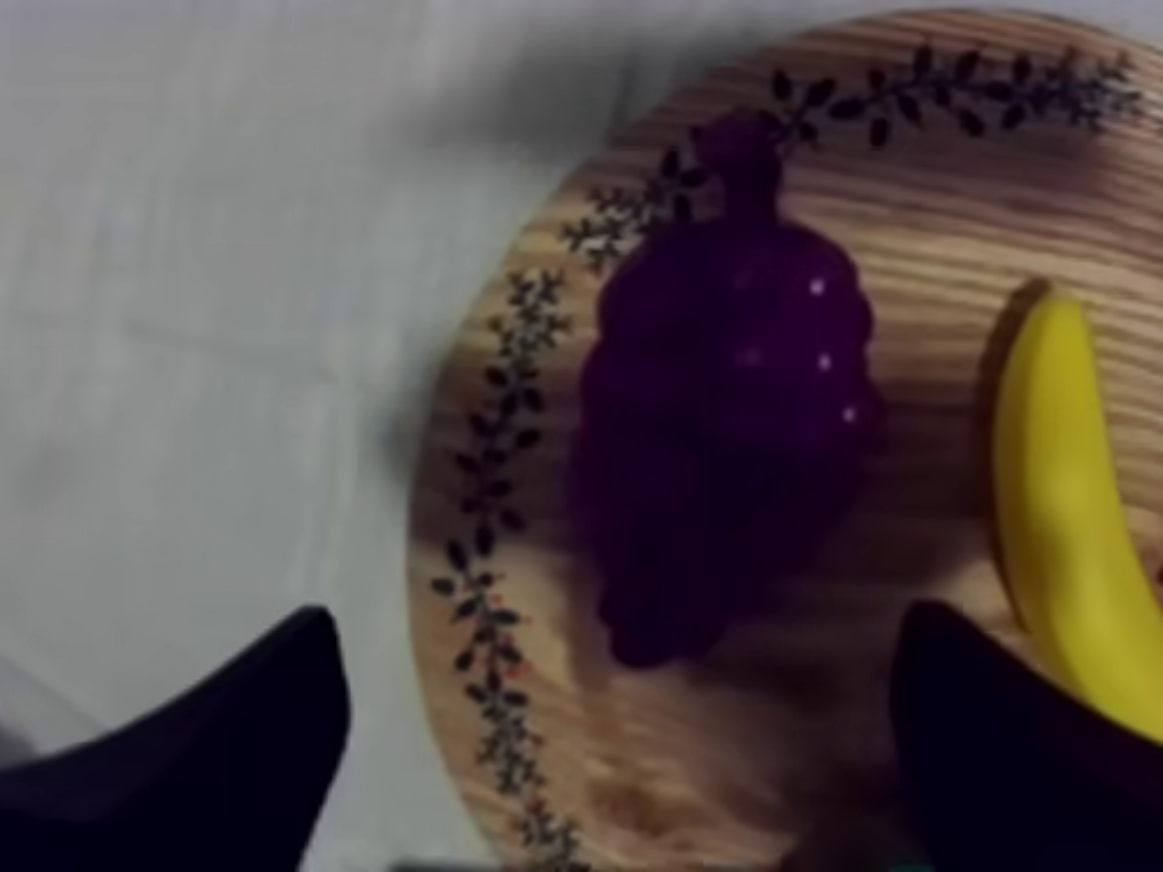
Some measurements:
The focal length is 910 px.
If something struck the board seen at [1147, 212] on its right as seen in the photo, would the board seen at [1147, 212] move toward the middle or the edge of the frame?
the middle

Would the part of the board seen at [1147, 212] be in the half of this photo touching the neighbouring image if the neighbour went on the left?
no

